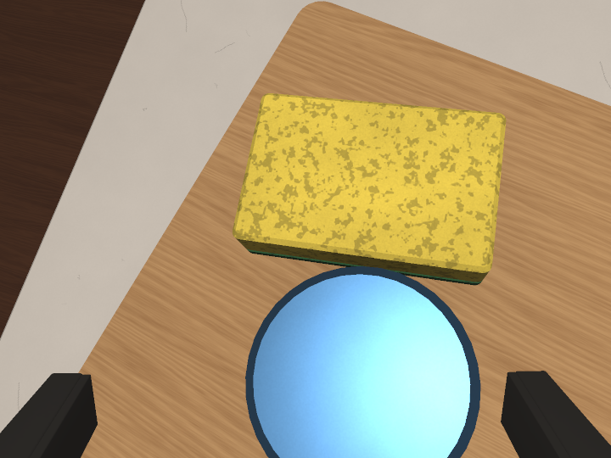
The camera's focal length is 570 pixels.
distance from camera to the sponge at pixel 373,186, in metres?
Looks like 0.230 metres.

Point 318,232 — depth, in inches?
About 9.0 inches.

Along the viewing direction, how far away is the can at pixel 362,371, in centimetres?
Around 20.3 centimetres.

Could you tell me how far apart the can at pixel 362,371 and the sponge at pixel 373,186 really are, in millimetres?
I get 73 millimetres.

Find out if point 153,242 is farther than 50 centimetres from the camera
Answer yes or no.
No

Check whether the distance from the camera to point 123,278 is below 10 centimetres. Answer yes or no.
No

